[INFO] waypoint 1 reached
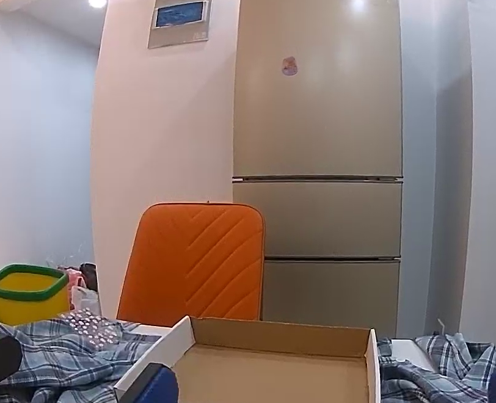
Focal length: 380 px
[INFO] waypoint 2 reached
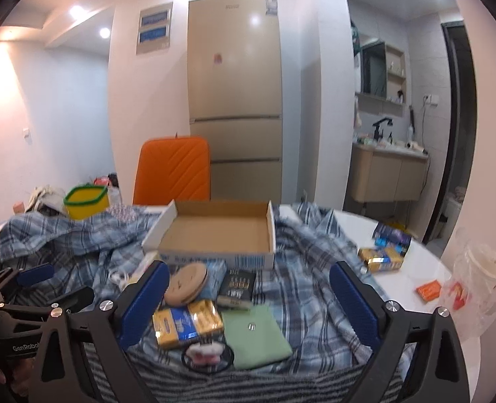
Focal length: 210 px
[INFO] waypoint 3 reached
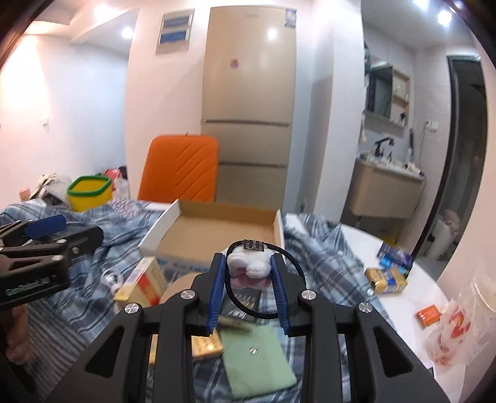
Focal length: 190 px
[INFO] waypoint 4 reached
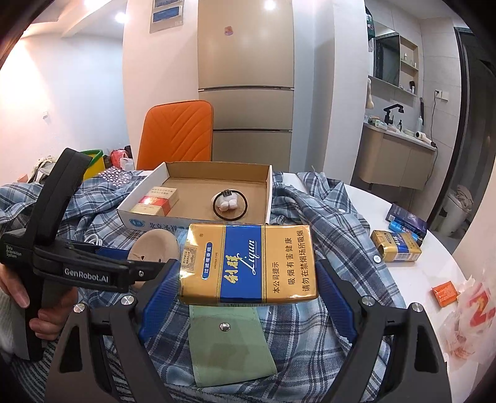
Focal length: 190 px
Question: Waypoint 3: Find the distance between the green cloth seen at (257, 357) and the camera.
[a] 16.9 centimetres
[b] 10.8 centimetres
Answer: a

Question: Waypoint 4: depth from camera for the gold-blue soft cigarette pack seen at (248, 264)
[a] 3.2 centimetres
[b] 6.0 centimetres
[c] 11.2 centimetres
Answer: c

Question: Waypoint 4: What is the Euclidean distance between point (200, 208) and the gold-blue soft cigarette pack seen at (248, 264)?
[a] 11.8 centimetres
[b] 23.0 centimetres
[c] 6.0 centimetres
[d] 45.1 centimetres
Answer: b

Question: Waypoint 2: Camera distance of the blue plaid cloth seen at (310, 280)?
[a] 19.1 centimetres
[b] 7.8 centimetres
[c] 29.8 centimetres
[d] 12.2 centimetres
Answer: c

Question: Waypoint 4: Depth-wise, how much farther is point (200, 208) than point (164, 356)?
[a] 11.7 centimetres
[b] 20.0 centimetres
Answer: b

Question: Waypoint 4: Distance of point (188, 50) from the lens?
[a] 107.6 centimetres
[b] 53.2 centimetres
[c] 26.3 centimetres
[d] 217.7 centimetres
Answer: a

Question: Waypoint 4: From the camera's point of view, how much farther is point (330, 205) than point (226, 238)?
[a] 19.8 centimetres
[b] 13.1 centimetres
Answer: a

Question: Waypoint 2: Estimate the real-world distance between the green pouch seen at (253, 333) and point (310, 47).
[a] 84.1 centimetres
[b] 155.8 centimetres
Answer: b

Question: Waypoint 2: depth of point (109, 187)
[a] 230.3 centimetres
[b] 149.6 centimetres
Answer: a

